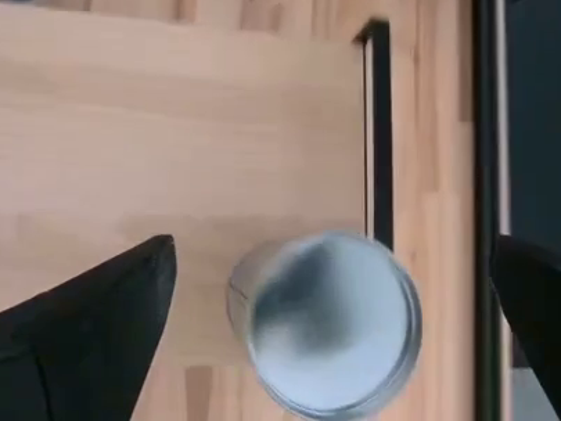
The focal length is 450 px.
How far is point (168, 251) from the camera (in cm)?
10.1
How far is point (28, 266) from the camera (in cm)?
23.4
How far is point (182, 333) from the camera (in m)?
0.25
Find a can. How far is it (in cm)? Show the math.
Location: (323, 302)
Opposite edges: (244, 344), (420, 310)
Size in pixels = √((420 - 244)² + (344 - 310)²) = 179 px
True size ≈ 6.9 cm
Depth = focal length × true size / size in pixels = 450 × 6.9 / 179 = 17.3 cm
